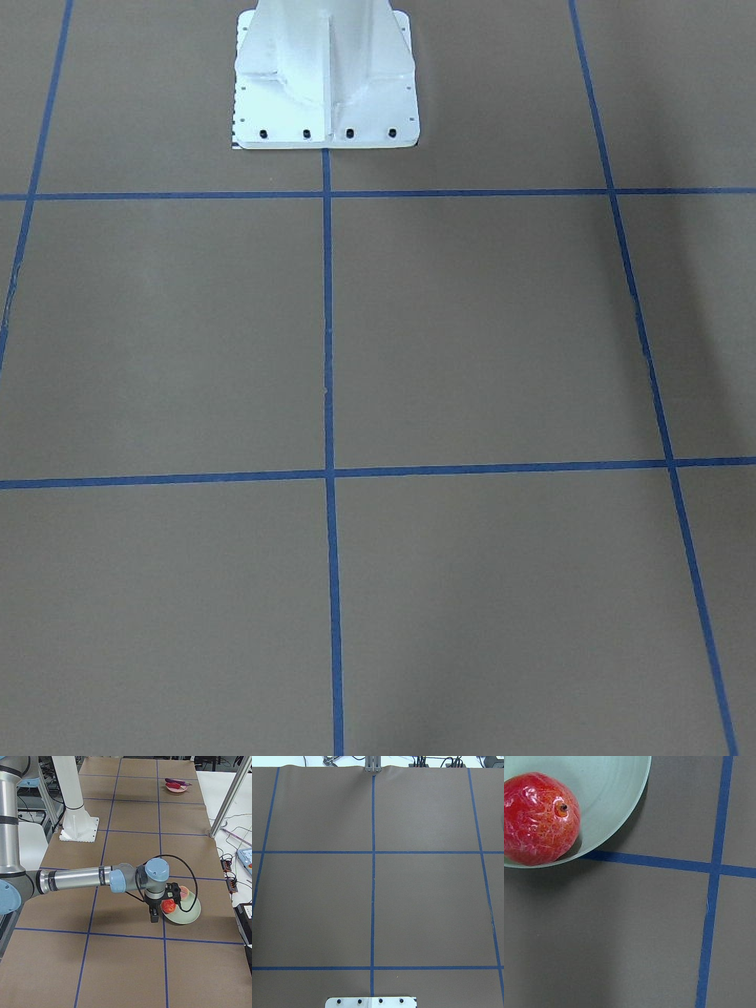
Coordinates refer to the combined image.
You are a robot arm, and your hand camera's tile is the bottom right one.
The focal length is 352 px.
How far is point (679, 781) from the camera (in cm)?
36.0
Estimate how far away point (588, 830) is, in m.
0.344
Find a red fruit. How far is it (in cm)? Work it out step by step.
Location: (531, 819)
Opposite edges: (511, 859), (552, 778)
Apparent size = √((552 - 511)² + (859 - 778)²) = 91 px
Real size ≈ 7.5 cm
Distance = focal length · real size / apparent size = 352 · 7.5 / 91 = 29.0 cm
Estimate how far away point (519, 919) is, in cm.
35.4
